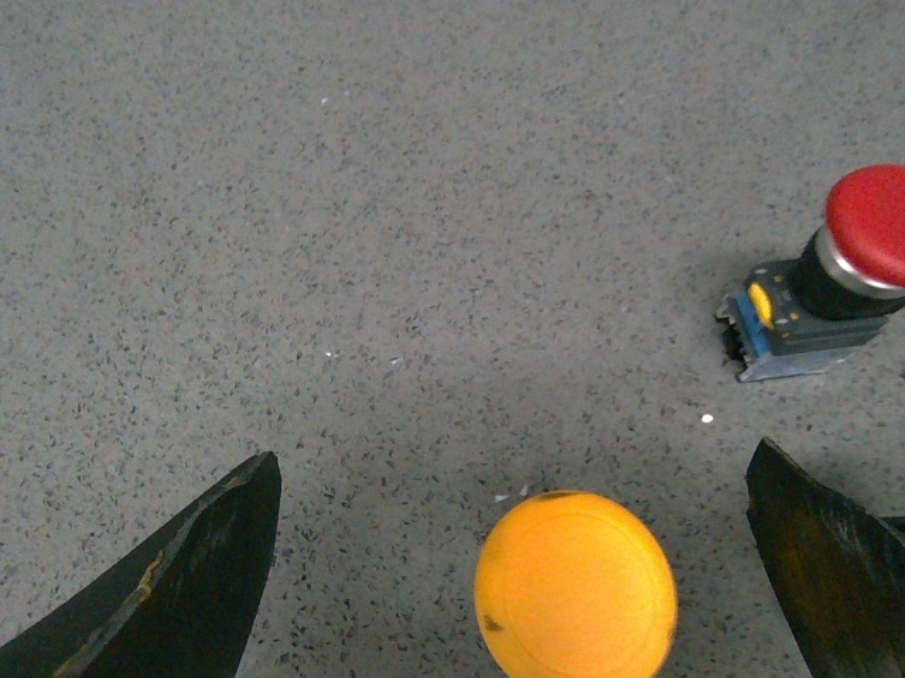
Suppose the image were accidentally flipped left-to-right. On which side of centre would the red-capped button seen at [866, 228] then be, right or left? Format: JSON -> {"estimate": "left"}
If a level laser beam moves downward across the image from its top, which of the red-capped button seen at [866, 228] or the round yellow cap seen at [576, 585] does it cross first? Format: JSON -> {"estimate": "the red-capped button"}
In a mirrored, selfie-style preview of this shot, which way from the round yellow cap seen at [576, 585] is the red-capped button seen at [866, 228]: left or right? Format: JSON -> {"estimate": "left"}
